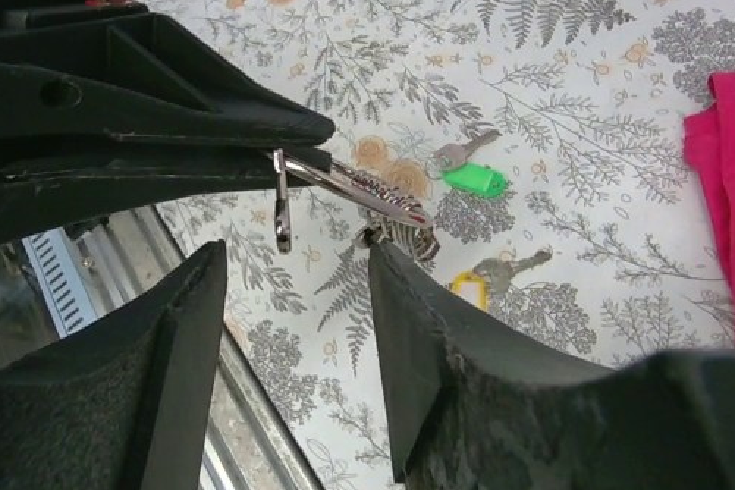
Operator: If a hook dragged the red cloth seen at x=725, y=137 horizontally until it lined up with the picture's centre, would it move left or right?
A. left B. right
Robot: A
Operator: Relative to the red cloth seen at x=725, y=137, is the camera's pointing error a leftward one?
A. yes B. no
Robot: A
